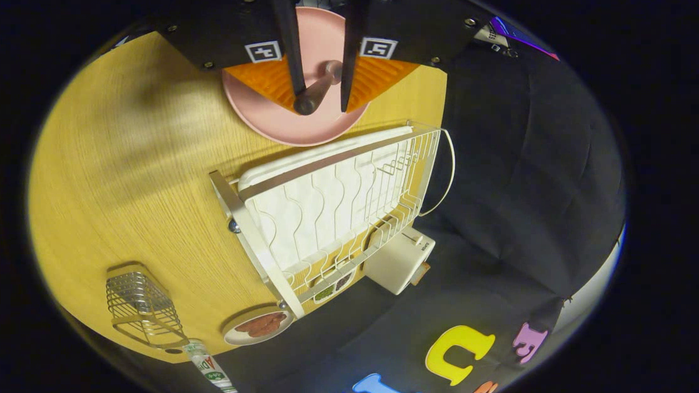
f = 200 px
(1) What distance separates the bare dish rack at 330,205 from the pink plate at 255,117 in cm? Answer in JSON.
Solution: {"result_cm": 19.7}
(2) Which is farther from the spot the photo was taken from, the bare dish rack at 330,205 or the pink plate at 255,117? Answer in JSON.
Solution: {"result": "bare dish rack"}
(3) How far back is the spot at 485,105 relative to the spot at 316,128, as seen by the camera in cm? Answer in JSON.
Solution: {"result_cm": 43.0}
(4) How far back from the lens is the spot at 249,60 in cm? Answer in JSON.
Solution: {"result_cm": 6.0}
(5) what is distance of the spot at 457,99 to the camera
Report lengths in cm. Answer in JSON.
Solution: {"result_cm": 73.8}
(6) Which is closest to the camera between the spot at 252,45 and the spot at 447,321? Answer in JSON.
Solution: {"result": "spot at 252,45"}
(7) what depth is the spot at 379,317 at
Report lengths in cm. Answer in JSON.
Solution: {"result_cm": 58.9}
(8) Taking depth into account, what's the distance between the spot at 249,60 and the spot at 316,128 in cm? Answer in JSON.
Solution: {"result_cm": 17.1}
